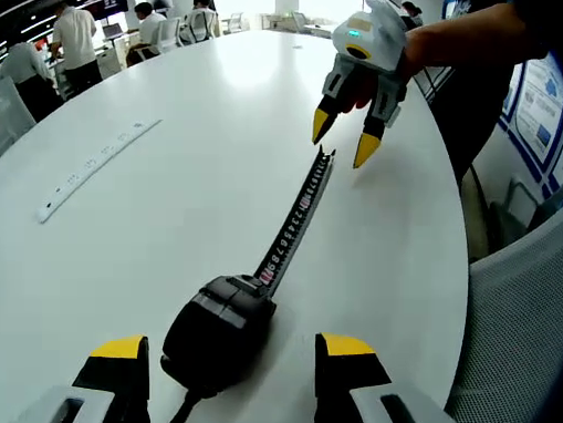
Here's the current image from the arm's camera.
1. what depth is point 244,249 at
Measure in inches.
8.9
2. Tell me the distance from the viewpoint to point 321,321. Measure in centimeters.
18.7
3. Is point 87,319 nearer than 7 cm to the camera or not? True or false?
false
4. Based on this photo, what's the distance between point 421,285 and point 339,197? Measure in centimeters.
14.1
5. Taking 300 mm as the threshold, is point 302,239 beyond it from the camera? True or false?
false
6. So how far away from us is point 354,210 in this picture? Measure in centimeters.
26.7
